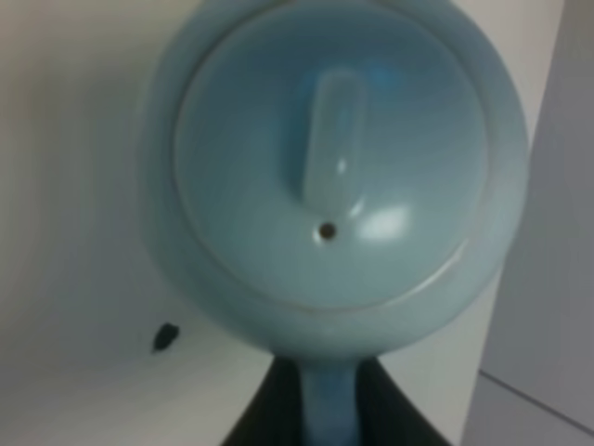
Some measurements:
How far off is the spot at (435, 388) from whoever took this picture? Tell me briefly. The distance from the camera to the spot at (435, 388) is 328 mm.
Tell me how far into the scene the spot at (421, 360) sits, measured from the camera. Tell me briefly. Seen from the camera, the spot at (421, 360) lies at a depth of 309 mm.
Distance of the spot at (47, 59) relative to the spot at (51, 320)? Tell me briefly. The spot at (51, 320) and the spot at (47, 59) sit about 78 mm from each other.
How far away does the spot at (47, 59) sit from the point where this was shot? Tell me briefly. The spot at (47, 59) lies at roughly 152 mm from the camera.
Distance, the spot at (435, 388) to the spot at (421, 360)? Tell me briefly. The distance of the spot at (435, 388) from the spot at (421, 360) is about 31 mm.
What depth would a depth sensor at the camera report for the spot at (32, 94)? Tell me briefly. From the lens, the spot at (32, 94) is about 152 mm away.
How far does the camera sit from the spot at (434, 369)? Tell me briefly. From the viewpoint of this photo, the spot at (434, 369) is 320 mm away.
